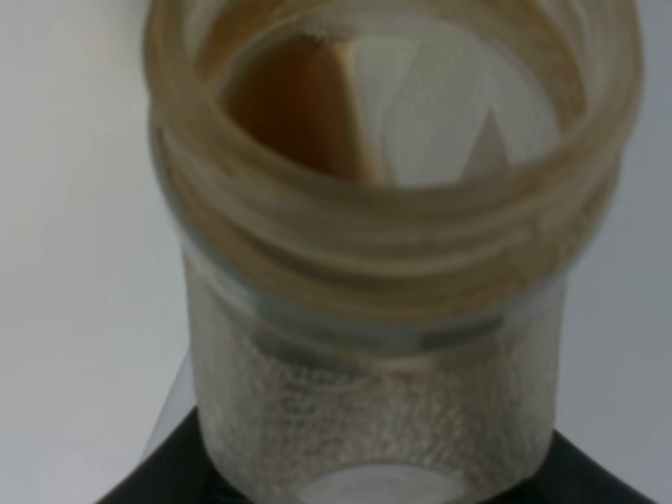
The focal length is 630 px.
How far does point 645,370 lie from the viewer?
30.5 cm

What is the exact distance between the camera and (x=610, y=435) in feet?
1.03

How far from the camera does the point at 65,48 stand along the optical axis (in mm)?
173

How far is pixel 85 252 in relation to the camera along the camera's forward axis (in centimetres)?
21.9

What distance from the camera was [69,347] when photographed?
234 mm

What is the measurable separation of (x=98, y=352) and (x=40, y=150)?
9.6 cm

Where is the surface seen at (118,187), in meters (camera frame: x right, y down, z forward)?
(-0.073, -0.023, 0.217)

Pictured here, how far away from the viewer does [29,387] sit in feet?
0.74

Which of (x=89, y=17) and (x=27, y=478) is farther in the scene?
(x=27, y=478)

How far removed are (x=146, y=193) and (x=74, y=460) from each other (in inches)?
4.89

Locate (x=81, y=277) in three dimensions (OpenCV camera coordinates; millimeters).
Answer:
(-89, 8, 224)

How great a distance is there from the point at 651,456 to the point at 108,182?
0.28m

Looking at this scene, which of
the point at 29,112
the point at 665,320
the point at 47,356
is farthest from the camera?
the point at 665,320

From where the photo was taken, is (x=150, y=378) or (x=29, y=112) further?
(x=150, y=378)

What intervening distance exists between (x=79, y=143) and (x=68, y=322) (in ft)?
0.23

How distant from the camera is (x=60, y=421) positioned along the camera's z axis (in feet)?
0.82

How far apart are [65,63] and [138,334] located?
126mm

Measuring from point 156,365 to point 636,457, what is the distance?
9.19 inches

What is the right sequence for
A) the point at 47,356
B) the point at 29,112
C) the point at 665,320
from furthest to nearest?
the point at 665,320, the point at 47,356, the point at 29,112

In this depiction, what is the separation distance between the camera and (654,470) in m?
0.31

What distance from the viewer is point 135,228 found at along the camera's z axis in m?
0.23

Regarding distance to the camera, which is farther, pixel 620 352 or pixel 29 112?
pixel 620 352

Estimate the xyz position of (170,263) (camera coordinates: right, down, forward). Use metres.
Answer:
(-0.068, 0.003, 0.263)
